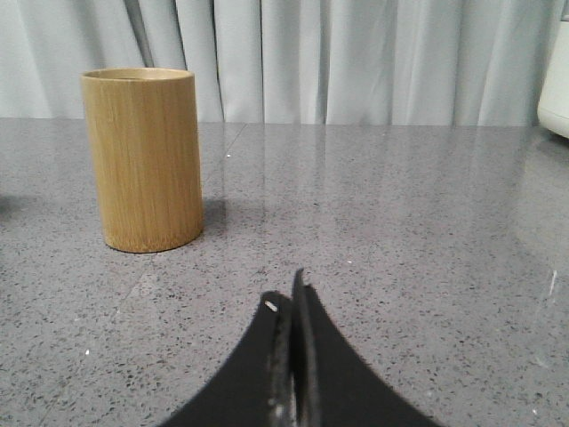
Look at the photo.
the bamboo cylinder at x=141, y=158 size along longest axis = 150 millimetres.
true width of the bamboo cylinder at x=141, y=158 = 77 millimetres.
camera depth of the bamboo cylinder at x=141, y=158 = 311 millimetres.
